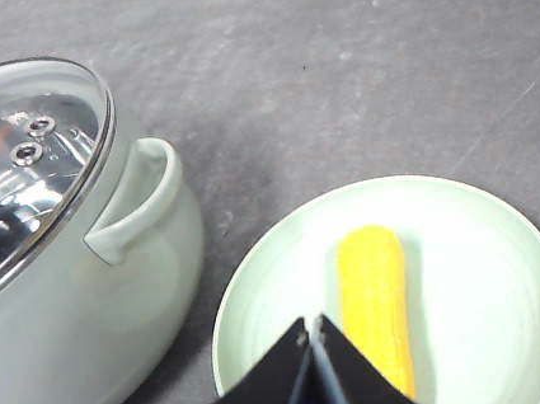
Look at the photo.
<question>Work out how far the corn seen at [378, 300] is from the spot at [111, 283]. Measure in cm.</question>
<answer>approximately 14.3 cm</answer>
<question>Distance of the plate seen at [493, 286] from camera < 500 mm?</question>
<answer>yes</answer>
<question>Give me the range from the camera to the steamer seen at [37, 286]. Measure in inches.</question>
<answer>approximately 11.1 in</answer>
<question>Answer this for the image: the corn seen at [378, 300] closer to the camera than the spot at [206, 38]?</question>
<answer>yes</answer>
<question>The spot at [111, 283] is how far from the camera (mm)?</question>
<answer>approximately 310 mm</answer>
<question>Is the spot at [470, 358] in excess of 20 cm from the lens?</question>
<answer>yes</answer>
